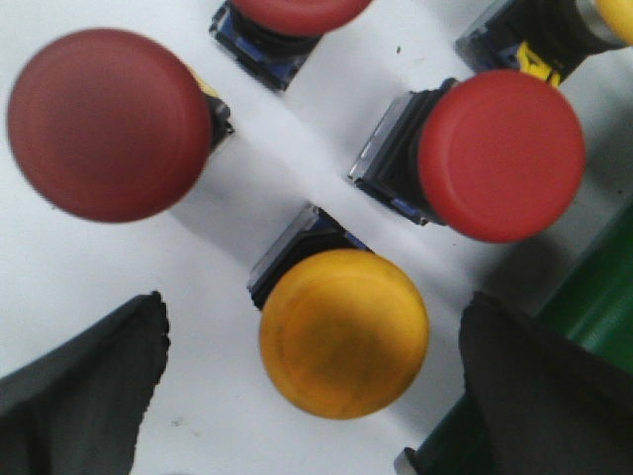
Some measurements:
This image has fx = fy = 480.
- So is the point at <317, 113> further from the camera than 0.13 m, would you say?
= yep
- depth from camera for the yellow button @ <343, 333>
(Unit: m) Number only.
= 0.105
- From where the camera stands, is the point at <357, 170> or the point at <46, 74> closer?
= point at <46, 74>
